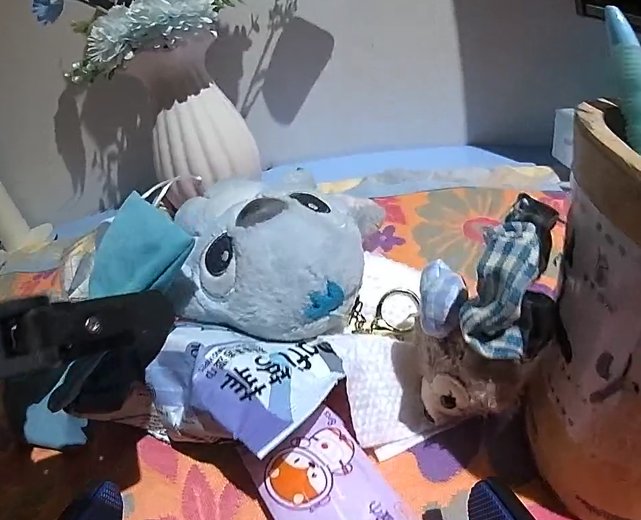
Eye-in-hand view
**Question:** Work out whether the plush toy at (281, 269) or the plaid scrunchie at (503, 289) is the more distant one.
(1) the plush toy
(2) the plaid scrunchie
**Answer:** 1

**Question:** Give me the range from the camera to pixel (66, 297).
(1) 10.8 inches
(2) 38.3 inches
(3) 20.3 inches
(4) 5.7 inches
**Answer:** 1

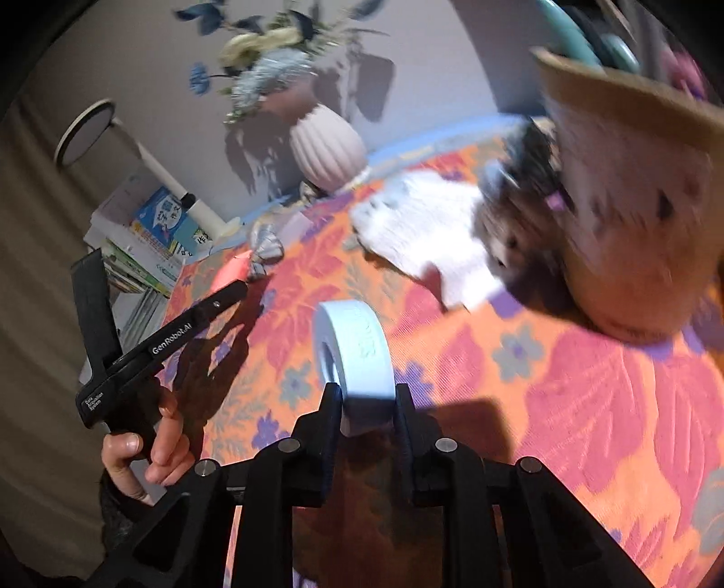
**Question:** Work out whether pixel (391, 142) or pixel (536, 469) is the more distant one.
(1) pixel (536, 469)
(2) pixel (391, 142)
**Answer:** 2

**Question:** Give me the range from the camera to pixel (552, 361).
(1) 4.4 inches
(2) 18.1 inches
(3) 8.9 inches
(4) 36.7 inches
**Answer:** 1

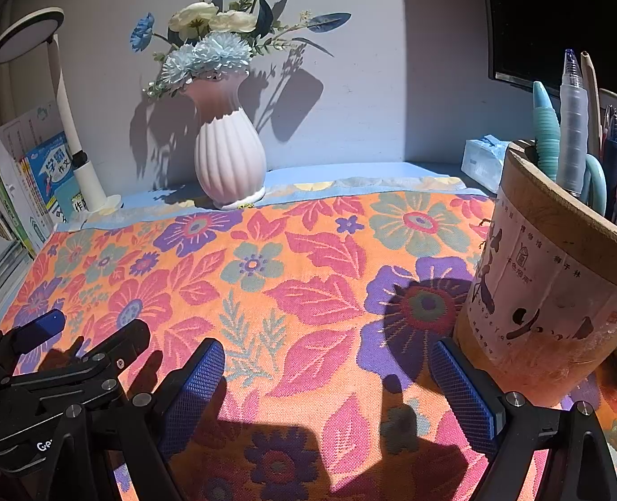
**Question:** Work out whether pixel (132, 131) or the wooden pen holder at (560, 288) is the more distant one.
(1) pixel (132, 131)
(2) the wooden pen holder at (560, 288)
**Answer:** 1

**Question:** Give me the range from the camera to pixel (128, 237).
(1) 12.8 inches
(2) 4.9 inches
(3) 7.9 inches
(4) 3.0 inches
**Answer:** 1

